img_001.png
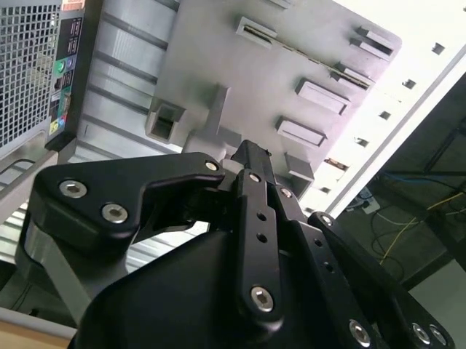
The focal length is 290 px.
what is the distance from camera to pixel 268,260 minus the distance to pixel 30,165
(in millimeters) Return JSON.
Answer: {"estimate_mm": -212}
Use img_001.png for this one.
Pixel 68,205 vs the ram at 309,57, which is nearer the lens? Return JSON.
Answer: {"estimate": "pixel 68,205"}
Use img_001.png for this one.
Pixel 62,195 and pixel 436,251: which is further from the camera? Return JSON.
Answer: {"estimate": "pixel 436,251"}
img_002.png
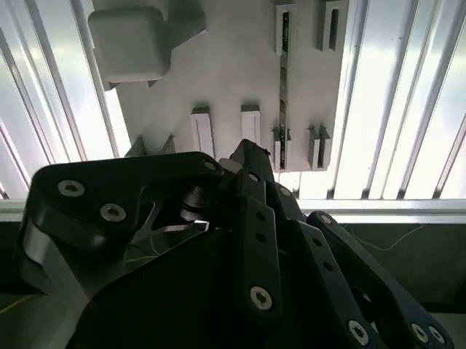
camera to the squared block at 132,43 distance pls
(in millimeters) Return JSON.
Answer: {"estimate_mm": 121}
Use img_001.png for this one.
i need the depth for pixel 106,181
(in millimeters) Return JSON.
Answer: {"estimate_mm": 82}
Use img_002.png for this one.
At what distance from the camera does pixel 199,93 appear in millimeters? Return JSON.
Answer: {"estimate_mm": 270}
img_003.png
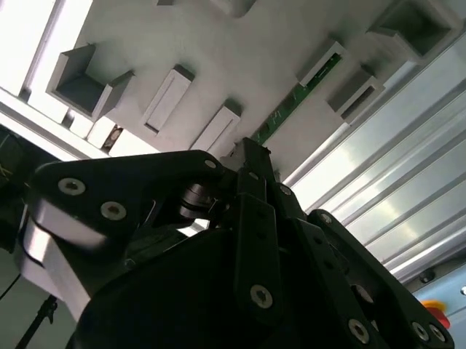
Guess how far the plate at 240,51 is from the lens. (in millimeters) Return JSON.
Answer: {"estimate_mm": 215}
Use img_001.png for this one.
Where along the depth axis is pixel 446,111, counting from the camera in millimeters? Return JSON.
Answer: {"estimate_mm": 1120}
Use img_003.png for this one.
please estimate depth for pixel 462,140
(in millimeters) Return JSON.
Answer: {"estimate_mm": 252}
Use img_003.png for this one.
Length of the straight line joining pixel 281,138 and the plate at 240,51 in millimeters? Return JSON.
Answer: {"estimate_mm": 80}
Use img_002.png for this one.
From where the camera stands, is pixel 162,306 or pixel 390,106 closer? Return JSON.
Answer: {"estimate": "pixel 162,306"}
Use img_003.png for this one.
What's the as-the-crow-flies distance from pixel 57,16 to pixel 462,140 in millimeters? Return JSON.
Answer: {"estimate_mm": 350}
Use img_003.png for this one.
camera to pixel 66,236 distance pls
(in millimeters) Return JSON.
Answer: {"estimate_mm": 70}
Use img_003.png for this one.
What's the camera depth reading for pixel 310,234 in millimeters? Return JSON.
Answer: {"estimate_mm": 98}
